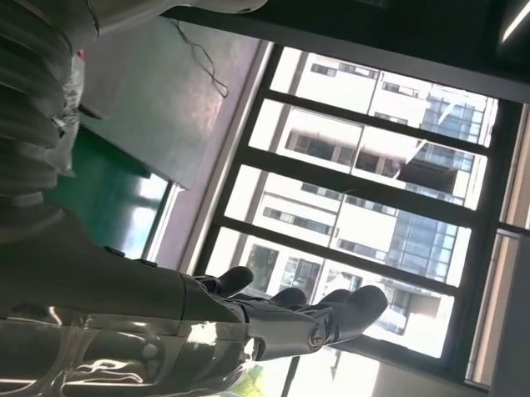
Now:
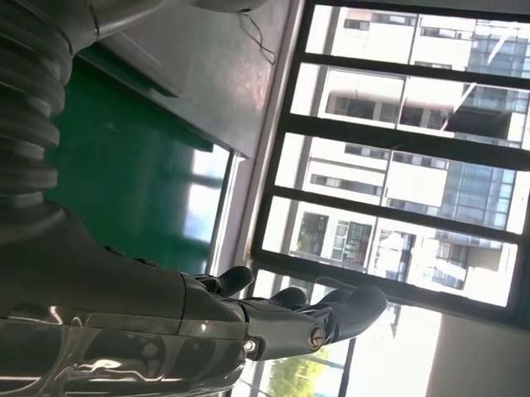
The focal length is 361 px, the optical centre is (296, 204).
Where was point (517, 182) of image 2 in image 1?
[459, 235]
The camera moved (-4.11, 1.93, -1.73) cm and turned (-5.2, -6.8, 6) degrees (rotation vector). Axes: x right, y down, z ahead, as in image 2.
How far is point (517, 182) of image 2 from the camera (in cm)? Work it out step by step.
In image 1: (459, 235)
Lens distortion: small
Without the rotation = (459, 235) rotated by (5.2, 6.8, -6) degrees = (514, 183)
Shift in x = 514 - 517 = -3 px, too small to triangulate
Depth by eye ~ 197.7 cm
